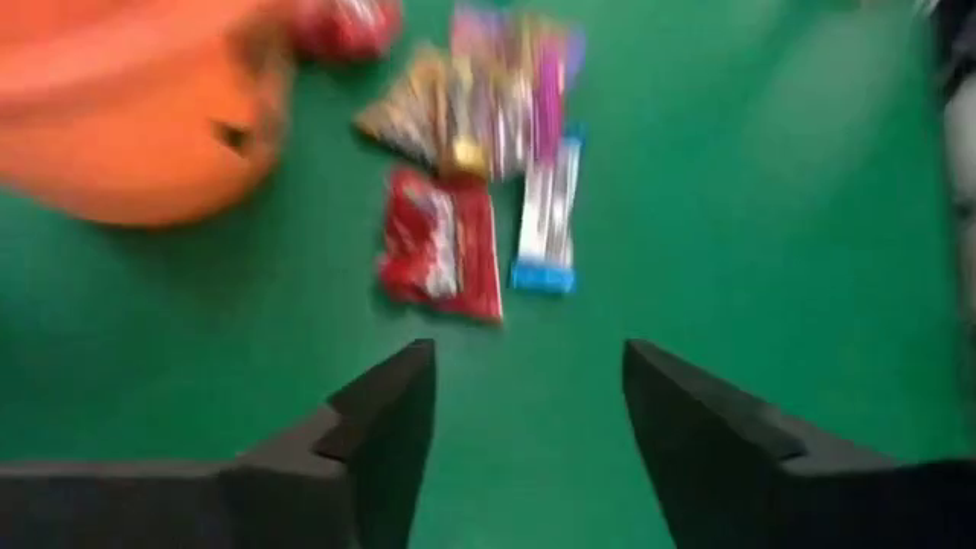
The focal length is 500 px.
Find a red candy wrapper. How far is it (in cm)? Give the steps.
Location: (438, 264)
Edge pixels: (384, 236), (494, 251)
Size in pixels = √((494 - 384)² + (251 - 236)²) = 111 px
Real size ≈ 5.3 cm
Distance = focal length · real size / size in pixels = 500 · 5.3 / 111 = 23.9 cm
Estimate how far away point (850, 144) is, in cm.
32.6
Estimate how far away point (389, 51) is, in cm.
26.7
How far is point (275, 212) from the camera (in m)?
0.229
